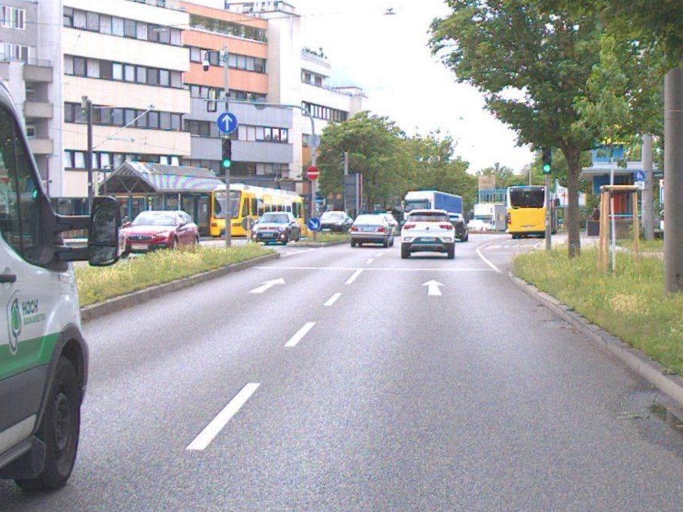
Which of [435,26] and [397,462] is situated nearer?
[397,462]

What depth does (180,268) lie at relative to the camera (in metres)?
25.5

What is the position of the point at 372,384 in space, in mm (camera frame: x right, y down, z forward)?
(272, 1063, 11055)

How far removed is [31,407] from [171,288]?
16.5 metres

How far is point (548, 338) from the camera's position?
14.8 meters

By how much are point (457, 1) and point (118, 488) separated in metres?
26.0

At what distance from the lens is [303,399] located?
1010cm

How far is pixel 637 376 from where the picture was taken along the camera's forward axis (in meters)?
11.3

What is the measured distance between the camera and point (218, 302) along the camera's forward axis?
20.5 meters

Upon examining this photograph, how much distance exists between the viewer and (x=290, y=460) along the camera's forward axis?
777 centimetres

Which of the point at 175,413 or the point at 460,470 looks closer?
the point at 460,470

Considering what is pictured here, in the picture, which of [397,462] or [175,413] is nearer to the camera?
[397,462]

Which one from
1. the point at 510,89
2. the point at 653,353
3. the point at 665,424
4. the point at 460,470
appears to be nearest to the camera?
the point at 460,470

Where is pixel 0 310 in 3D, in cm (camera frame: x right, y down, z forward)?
(-153, 23, 585)

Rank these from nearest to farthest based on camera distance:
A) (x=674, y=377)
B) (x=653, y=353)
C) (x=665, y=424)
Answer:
1. (x=665, y=424)
2. (x=674, y=377)
3. (x=653, y=353)

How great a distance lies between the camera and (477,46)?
29.1 m

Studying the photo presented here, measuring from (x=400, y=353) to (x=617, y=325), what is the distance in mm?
2673

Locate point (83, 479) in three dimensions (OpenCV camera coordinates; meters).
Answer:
(-1.45, 1.20, 7.34)

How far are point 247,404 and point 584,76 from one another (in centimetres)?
1989

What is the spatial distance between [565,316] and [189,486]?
1119 cm

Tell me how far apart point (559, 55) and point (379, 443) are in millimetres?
22526

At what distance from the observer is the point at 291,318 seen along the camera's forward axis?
17599mm

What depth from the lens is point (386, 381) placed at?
11.3 meters
